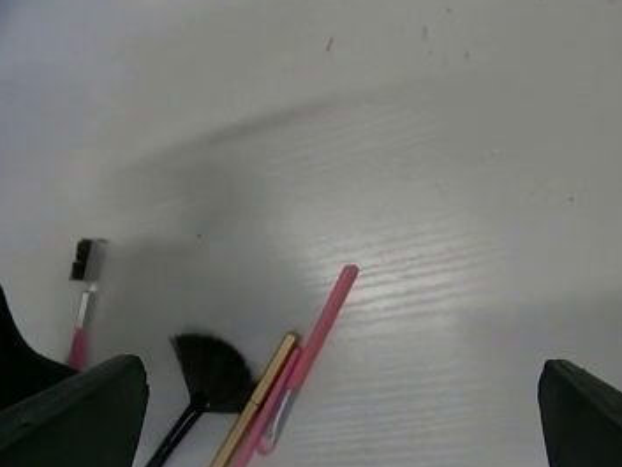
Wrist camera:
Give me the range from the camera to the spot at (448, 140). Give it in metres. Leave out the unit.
0.315
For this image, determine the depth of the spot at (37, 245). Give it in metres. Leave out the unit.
0.401
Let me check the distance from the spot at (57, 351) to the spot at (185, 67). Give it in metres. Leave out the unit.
0.171
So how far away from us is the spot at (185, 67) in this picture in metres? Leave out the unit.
0.369
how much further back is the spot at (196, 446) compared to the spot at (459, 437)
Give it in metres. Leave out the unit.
0.052
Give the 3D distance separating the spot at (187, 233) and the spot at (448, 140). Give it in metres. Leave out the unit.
0.142
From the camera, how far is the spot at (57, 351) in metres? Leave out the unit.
0.393
